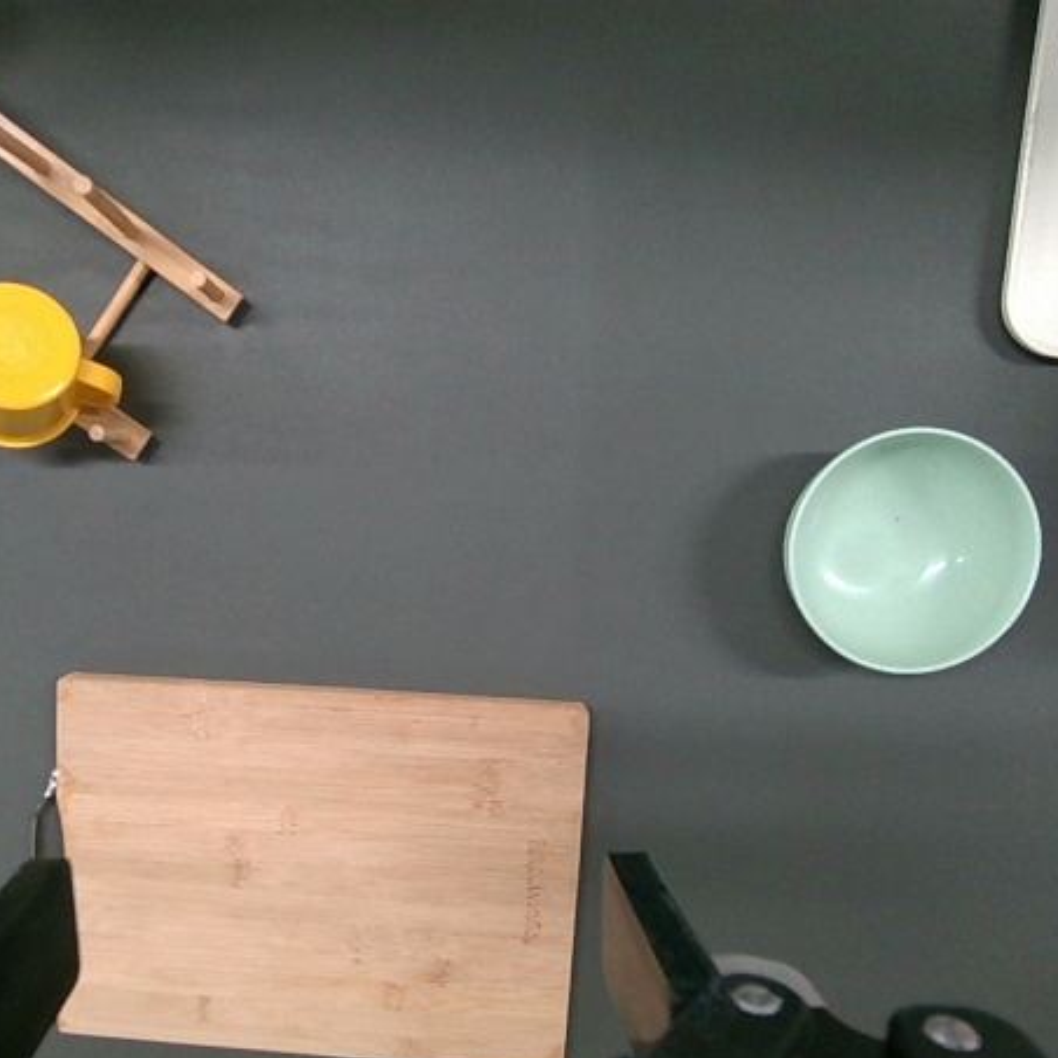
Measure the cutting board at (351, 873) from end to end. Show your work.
Physical size ≈ 32.0 cm
Opposite edges: (70, 856), (576, 888)
Apparent size = √((576 - 70)² + (888 - 856)²) = 507 px
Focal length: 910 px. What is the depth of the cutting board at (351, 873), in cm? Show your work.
Depth = focal length · physical size / apparent size = 910 · 32.0 / 507 = 57.4 cm
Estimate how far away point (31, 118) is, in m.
0.55
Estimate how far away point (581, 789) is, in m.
0.55
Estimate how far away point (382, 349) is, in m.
0.55
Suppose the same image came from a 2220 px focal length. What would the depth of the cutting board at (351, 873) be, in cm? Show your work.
Depth = focal length · physical size / apparent size = 2220 · 32.0 / 507 = 140.1 cm
